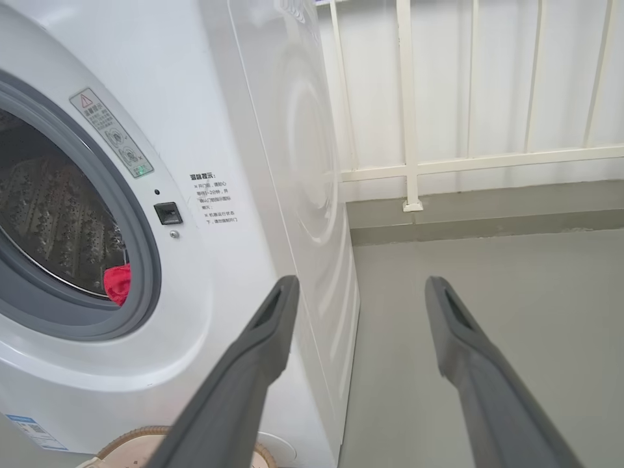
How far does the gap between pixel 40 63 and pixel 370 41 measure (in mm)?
1077

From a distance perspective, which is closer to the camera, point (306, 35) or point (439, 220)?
point (306, 35)

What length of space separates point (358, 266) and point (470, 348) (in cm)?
102.3

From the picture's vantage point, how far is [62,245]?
2.261 feet

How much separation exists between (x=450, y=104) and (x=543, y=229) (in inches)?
22.01

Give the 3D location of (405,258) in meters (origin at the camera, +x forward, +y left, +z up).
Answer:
(1.067, -0.321, -0.084)

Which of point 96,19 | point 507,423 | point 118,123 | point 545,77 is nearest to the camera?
point 507,423

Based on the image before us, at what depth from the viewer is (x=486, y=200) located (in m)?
1.184

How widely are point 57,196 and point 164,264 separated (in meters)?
0.501

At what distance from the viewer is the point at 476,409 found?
0.200 ft

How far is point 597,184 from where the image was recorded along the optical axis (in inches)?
44.12

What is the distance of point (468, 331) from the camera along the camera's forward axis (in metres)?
0.076

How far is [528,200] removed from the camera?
112.1 cm

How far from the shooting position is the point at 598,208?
0.957m

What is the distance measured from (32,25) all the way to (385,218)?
3.506 feet

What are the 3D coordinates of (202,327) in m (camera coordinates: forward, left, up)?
(0.387, 0.130, -0.111)

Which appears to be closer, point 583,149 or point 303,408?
point 303,408

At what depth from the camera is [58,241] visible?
26.95 inches

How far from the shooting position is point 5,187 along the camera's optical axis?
1.891ft

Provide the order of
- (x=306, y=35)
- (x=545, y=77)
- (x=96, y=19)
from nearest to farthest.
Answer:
(x=96, y=19)
(x=306, y=35)
(x=545, y=77)

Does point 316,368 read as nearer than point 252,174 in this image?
No

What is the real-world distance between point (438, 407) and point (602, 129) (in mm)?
1159

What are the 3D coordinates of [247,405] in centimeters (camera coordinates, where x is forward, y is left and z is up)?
(6.5, 1.4, -3.6)
